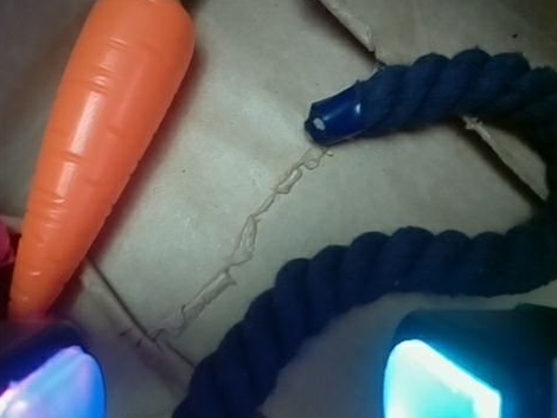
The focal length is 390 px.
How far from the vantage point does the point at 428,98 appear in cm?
10.9

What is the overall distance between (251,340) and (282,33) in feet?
0.31

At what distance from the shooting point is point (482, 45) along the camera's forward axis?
0.13 meters

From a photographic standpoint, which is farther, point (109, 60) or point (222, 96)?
point (222, 96)

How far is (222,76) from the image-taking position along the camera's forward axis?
12.0cm

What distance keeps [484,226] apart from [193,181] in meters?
0.09

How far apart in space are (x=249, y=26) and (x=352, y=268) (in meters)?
0.08

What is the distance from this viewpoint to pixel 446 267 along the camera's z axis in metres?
0.10

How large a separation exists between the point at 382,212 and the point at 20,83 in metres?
0.12

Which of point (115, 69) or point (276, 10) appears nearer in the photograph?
point (115, 69)

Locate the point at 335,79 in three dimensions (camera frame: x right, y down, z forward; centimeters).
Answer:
(1.8, -4.1, 12.5)

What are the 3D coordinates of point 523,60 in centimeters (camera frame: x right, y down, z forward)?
(6.6, -4.0, 10.7)

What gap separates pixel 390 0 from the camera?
0.13m

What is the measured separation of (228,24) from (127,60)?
0.04 m

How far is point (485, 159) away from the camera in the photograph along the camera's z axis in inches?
4.95

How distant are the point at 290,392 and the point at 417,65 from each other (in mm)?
96

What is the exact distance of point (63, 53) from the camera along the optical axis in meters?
0.11

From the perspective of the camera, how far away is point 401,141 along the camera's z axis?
0.12m

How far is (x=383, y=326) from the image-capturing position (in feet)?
0.38

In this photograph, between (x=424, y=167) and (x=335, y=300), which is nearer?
(x=335, y=300)

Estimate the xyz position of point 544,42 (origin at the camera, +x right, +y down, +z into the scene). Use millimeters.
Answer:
(94, -58, 138)
